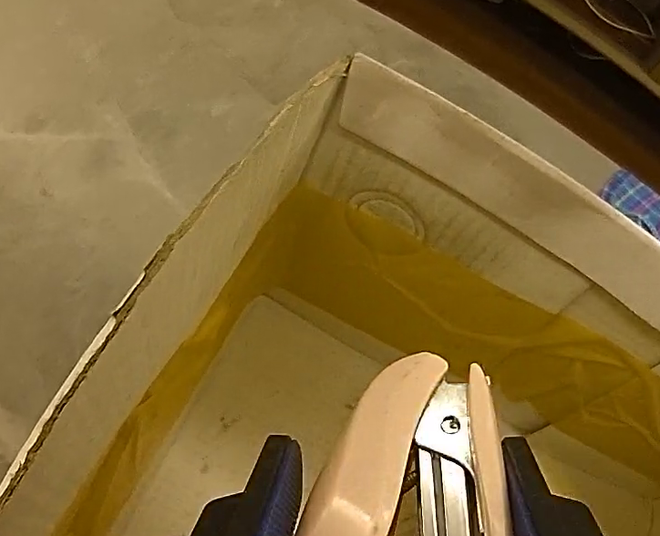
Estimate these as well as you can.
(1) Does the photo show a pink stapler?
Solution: Yes
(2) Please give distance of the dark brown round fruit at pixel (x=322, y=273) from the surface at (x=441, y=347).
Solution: There isn't a dark brown round fruit in this view.
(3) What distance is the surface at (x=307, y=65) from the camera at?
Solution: It's roughly 311 mm from the lens.
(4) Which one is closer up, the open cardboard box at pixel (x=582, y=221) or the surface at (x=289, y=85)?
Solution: The open cardboard box at pixel (x=582, y=221), by the look of it.
